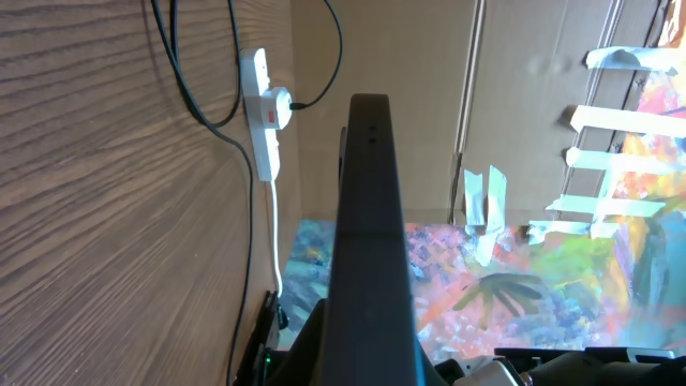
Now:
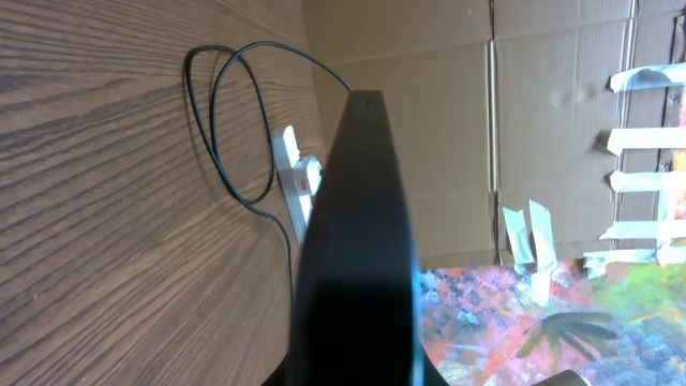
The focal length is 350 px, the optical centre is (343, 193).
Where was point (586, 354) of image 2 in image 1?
[513, 310]
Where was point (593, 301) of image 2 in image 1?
[528, 265]
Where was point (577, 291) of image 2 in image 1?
[516, 254]
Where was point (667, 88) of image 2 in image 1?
[635, 71]
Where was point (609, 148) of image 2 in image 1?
[572, 123]
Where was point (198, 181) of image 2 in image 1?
[152, 87]
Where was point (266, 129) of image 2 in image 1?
[235, 47]
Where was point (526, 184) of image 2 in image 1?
[490, 149]
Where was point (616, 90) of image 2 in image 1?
[590, 67]
